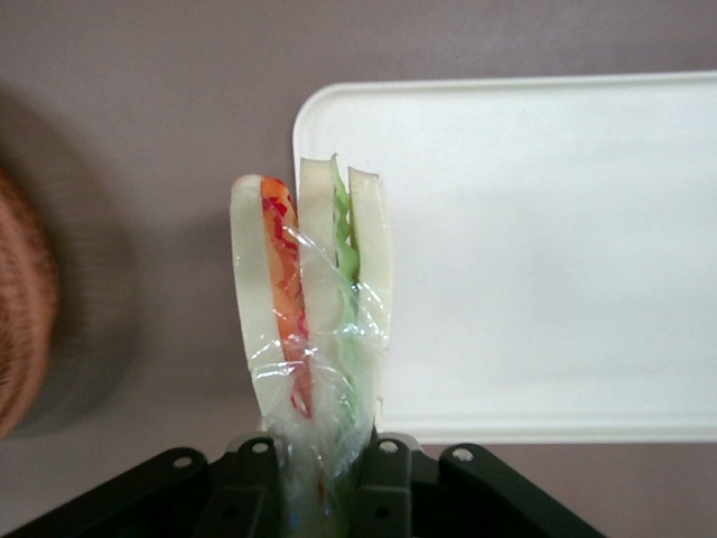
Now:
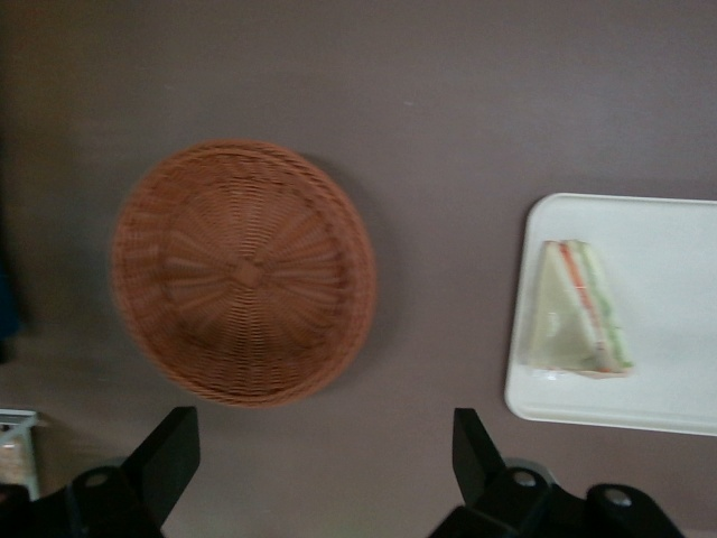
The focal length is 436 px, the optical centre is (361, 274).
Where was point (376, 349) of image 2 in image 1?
[123, 361]
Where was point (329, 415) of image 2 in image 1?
[84, 457]
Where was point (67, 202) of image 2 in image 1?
out of view
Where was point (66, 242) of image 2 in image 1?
out of view
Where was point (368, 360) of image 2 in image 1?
[115, 378]
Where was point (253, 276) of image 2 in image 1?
out of view
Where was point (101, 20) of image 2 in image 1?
out of view
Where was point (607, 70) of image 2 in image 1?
out of view
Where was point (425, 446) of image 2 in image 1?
hidden
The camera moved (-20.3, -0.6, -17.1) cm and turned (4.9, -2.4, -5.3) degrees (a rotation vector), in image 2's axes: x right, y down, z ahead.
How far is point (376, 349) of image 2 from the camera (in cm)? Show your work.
Match in image 1: (123, 361)
Lens distortion: small
Corrected for the turn = (123, 361) rotated by (-4.9, 2.4, 5.3) degrees = (133, 376)
Parallax in x = 133 - 376 = -243 px
Pixels from centre = 133 - 361 = -228 px
Depth = (focal length * move right - pixels from centre * move ahead) / parallax = (436 * (-20.3) - (-228) * (-17.1)) / (-243) = (-8850.8 - 3898.8) / (-243) = -12749.6 / (-243) = 52.5 cm
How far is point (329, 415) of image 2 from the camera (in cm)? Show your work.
Match in image 1: (84, 457)
Lens distortion: small
Corrected for the turn = (84, 457) rotated by (-4.9, 2.4, 5.3) degrees = (82, 471)
Parallax in x = 82 - 329 = -247 px
Pixels from centre = 82 - 361 = -279 px
Depth = (focal length * move right - pixels from centre * move ahead) / parallax = (436 * (-20.3) - (-279) * (-17.1)) / (-247) = (-8850.8 - 4770.9) / (-247) = -13621.7 / (-247) = 55.1 cm
